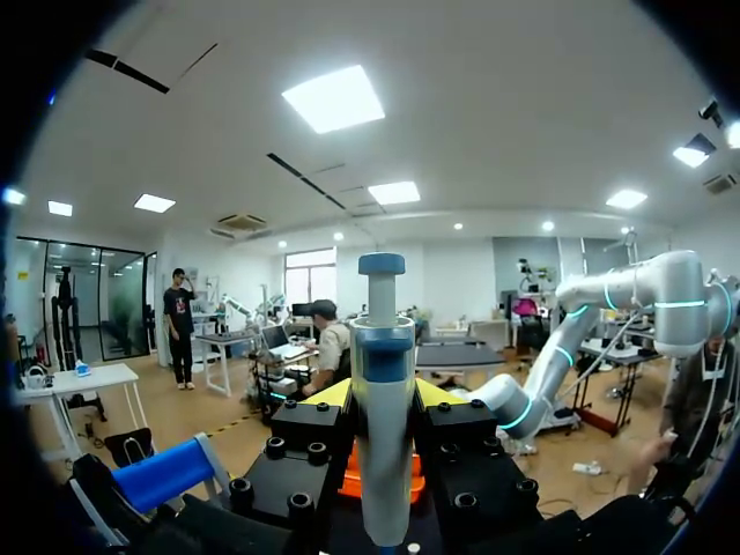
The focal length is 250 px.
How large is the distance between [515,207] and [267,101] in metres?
3.679

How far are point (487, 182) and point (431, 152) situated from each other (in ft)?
3.326

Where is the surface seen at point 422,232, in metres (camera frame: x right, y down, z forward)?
(0.811, -1.139, 4.825)

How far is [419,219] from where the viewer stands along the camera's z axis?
4.012 metres

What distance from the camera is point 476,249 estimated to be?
199.02 inches

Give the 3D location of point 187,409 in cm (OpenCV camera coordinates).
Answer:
(-219.2, 135.8, 186.5)

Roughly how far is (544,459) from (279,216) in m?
4.622

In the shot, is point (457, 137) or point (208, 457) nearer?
point (208, 457)

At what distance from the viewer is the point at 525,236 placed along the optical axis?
15.824ft

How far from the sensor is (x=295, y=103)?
1.265 meters

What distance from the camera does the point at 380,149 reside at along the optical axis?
212.1 centimetres

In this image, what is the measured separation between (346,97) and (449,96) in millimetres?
746

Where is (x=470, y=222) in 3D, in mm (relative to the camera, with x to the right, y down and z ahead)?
(1573, -1203, 4111)

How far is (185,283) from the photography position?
3.523 meters

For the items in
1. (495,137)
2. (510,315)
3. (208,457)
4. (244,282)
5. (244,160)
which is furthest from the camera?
(244,282)

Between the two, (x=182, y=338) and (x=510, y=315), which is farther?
(x=510, y=315)

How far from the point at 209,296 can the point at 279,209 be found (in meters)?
2.410

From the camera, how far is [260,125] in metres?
1.494

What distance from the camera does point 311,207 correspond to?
3.483 meters

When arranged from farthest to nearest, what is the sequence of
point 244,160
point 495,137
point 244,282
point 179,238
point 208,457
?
point 244,282 > point 179,238 > point 244,160 > point 495,137 > point 208,457

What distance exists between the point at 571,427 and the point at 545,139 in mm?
2699

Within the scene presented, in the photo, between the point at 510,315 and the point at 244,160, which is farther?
the point at 510,315

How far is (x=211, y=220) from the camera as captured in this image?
10.916ft
